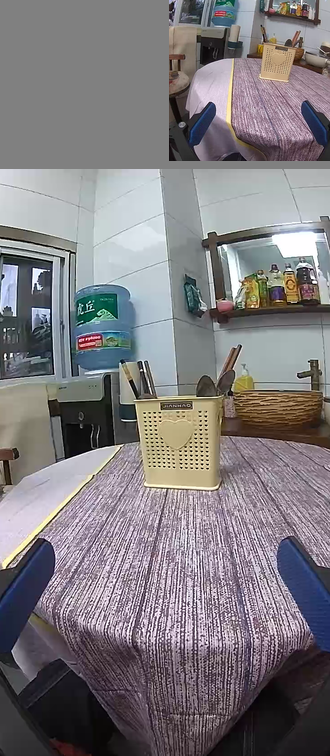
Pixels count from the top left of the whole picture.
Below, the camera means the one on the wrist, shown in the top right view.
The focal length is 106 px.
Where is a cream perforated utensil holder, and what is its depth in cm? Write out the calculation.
Position in the image: (277, 63)
Edge pixels: (262, 60), (292, 64)
Span in pixels = √((292 - 262)² + (64 - 60)²) = 30 px
Actual span ≈ 12.9 cm
Distance from the camera = focal length · actual span / span in pixels = 106 · 12.9 / 30 = 45.6 cm
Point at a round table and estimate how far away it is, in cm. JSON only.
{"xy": [275, 108], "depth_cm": 26.5}
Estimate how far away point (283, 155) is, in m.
0.166
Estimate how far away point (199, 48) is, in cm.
100.4
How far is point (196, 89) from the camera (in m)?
0.286
